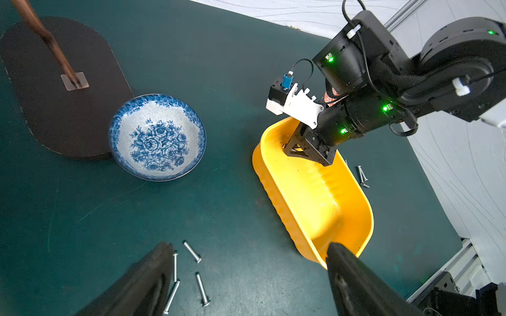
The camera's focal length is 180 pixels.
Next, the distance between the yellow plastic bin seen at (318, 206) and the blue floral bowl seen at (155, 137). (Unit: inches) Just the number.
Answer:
12.8
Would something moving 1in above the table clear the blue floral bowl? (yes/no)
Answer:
No.
